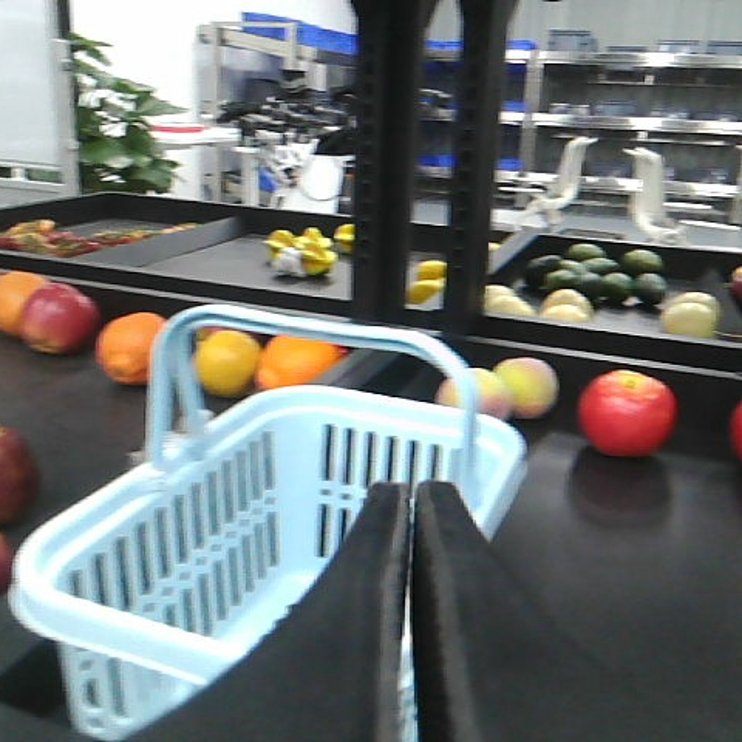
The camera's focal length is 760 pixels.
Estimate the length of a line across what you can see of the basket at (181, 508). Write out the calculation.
Actual span ≈ 22.5 cm
Edge pixels: (10, 603), (457, 356)
Apparent span = √((457 − 10)² + (603 − 356)²) = 511 px
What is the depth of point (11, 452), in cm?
63.3
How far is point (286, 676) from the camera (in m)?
0.067
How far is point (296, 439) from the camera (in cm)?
56.1
